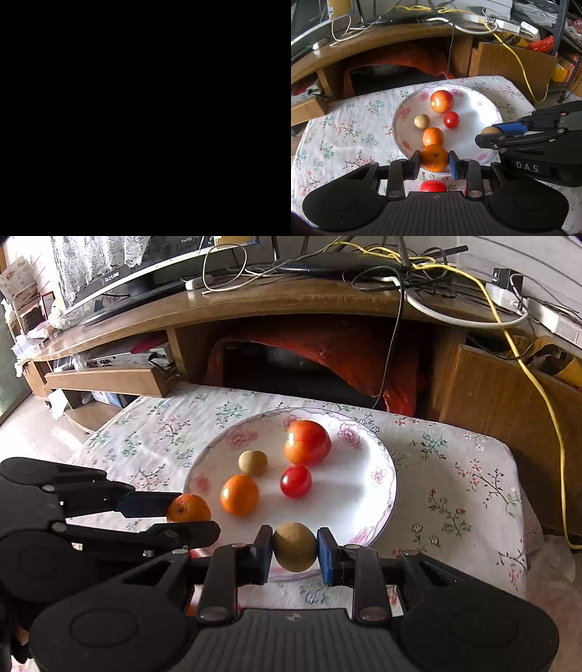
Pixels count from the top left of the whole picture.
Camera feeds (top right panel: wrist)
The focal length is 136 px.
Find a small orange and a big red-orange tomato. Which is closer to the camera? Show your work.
Small orange: at (433, 136), depth ≈ 18.6 cm
Big red-orange tomato: at (441, 101), depth ≈ 22.4 cm
Depths: 18.6 < 22.4
Closer: small orange
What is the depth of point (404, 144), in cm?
19.1
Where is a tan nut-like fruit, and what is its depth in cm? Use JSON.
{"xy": [421, 121], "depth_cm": 21.2}
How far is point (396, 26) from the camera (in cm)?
27.2
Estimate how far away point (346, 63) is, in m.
0.308
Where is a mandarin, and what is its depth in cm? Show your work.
Position in the image: (434, 158)
Edge pixels: (434, 172), (435, 144)
Size in the image = √((435 - 434)² + (172 - 144)²) = 28 px
Actual size ≈ 2.9 cm
Distance = focal length × actual size / size in the image = 136 × 2.9 / 28 = 14.1 cm
